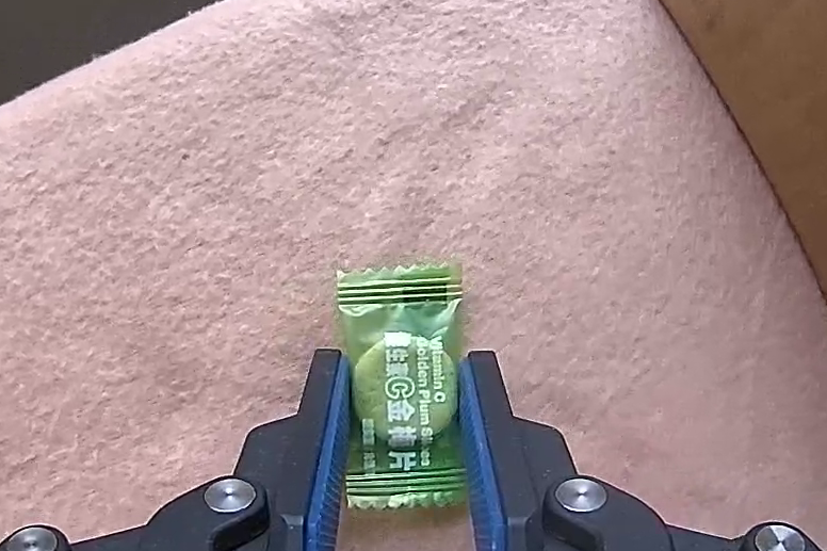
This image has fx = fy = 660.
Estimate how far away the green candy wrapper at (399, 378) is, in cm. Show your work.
Physical size ≈ 4.7 cm
Endpoints: (398, 267), (402, 508)
Size in the image = sqrt((402 - 398)^2 + (508 - 267)^2) = 241 px
Distance from the camera = focal length * physical size / size in the image = 660 * 4.7 / 241 = 12.9 cm
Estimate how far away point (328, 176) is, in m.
0.136
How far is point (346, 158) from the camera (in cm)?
13.8
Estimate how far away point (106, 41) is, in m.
0.764
